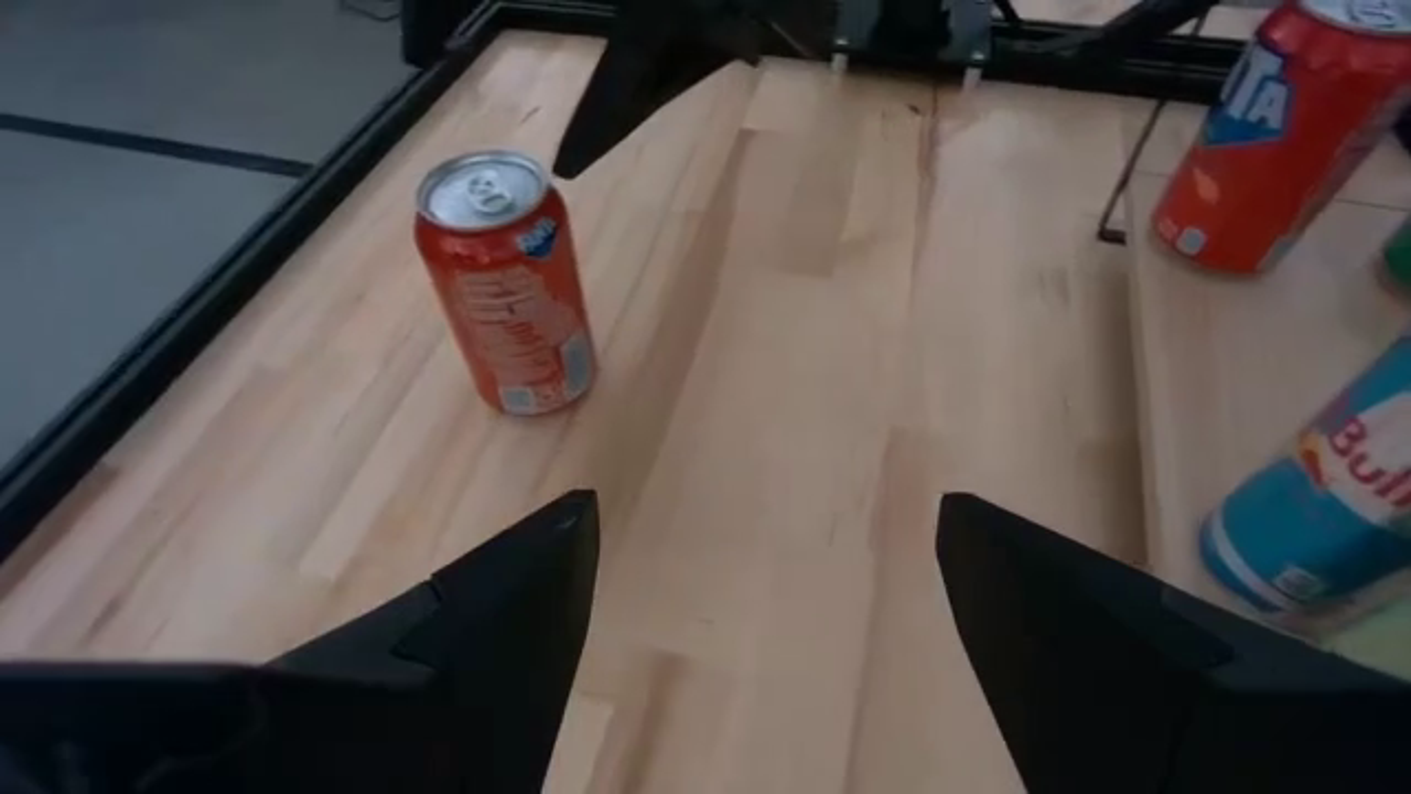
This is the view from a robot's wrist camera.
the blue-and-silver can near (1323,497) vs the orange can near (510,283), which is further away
the orange can

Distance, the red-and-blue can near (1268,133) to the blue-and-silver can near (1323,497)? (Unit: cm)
Around 18.4 cm.

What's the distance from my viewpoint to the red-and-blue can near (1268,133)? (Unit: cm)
That's 30.9 cm.

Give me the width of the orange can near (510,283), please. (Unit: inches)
About 2.3 in, judging by the image.

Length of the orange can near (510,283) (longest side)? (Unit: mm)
Somewhere around 125 mm.

